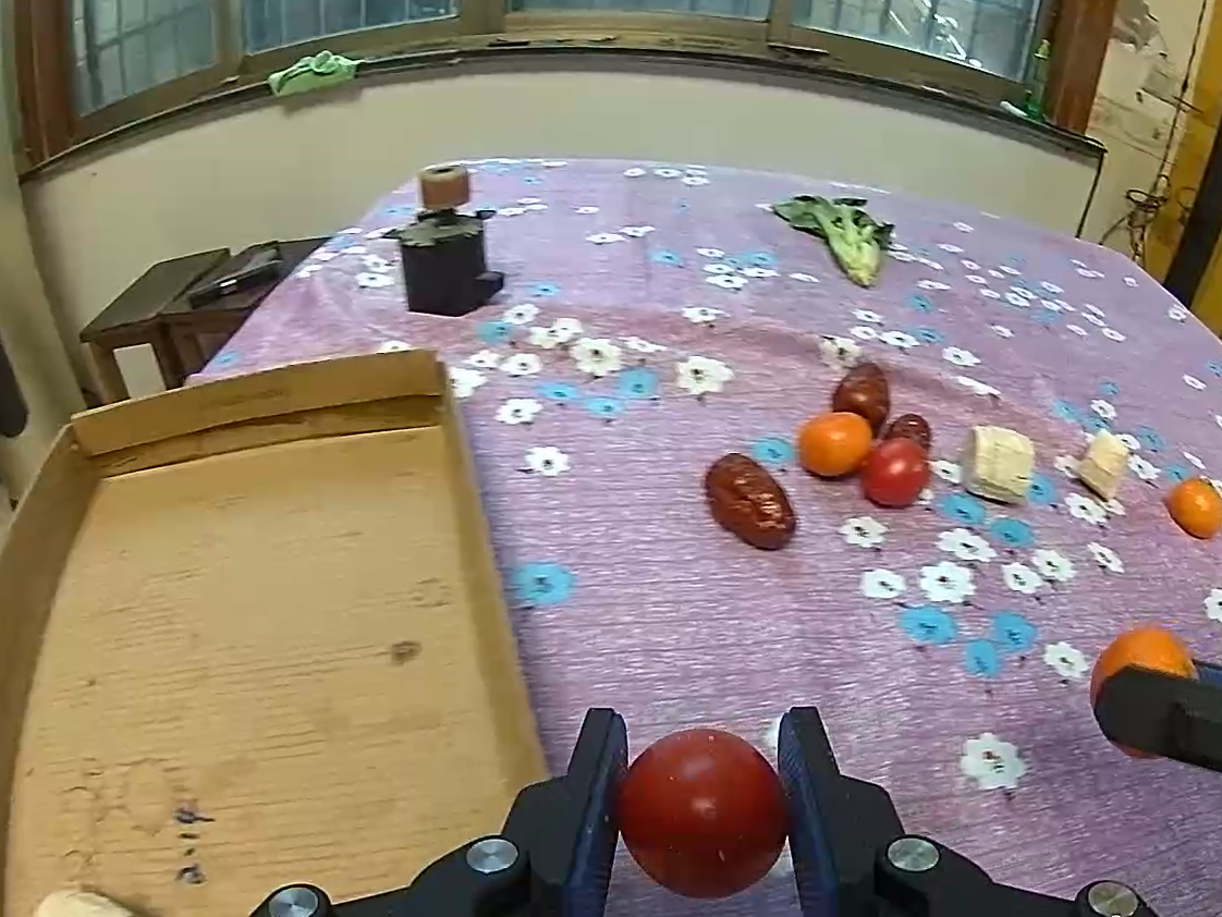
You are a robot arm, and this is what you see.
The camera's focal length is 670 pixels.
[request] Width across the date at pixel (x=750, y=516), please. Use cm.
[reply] 2.9cm
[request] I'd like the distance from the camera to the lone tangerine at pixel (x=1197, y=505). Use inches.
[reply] 11.9in
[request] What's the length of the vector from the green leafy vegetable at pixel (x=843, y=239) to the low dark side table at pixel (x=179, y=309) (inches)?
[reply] 50.1in
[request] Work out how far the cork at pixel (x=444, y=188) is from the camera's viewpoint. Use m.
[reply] 0.347m
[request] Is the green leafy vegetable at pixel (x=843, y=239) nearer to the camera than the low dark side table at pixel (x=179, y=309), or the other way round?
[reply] the green leafy vegetable
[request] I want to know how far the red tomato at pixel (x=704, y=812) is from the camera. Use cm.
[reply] 9.6cm
